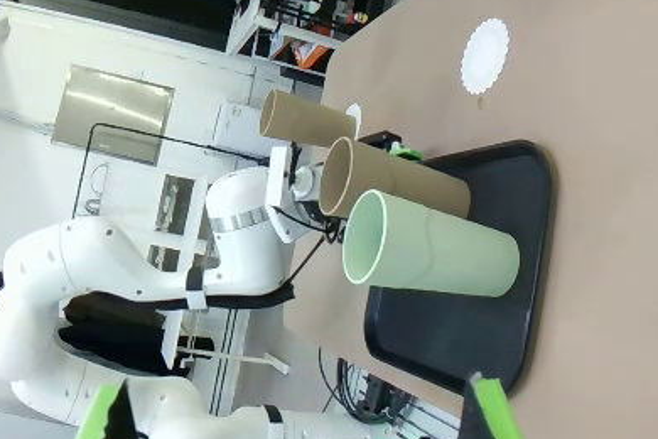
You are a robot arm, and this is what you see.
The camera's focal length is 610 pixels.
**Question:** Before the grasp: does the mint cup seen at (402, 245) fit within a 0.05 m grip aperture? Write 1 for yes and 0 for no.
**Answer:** 0

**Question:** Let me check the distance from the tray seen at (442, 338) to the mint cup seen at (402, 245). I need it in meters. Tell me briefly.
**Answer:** Around 0.210 m.

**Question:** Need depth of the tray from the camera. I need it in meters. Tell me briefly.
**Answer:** That's 0.664 m.

